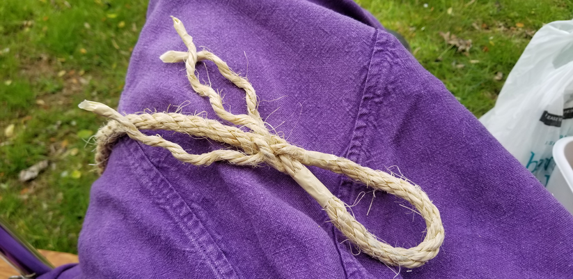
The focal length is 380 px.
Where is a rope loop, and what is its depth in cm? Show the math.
Position in the image: (269, 153)
Edge pixels: (85, 100), (441, 237)
Size in the image = √((441 − 85)² + (237 − 100)²) = 381 px
Actual size ≈ 19.9 cm
Distance = focal length × actual size ÷ size in the image = 380 × 19.9 ÷ 381 = 19.8 cm
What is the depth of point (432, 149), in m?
0.210
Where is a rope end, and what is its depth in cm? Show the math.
Position in the image: (100, 109)
Edge pixels: (80, 102), (122, 116)
Size in the image = √((122 − 80)² + (116 − 102)²) = 44 px
Actual size ≈ 2.4 cm
Distance = focal length × actual size ÷ size in the image = 380 × 2.4 ÷ 44 = 20.7 cm
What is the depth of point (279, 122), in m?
0.226
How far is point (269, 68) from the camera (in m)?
0.237
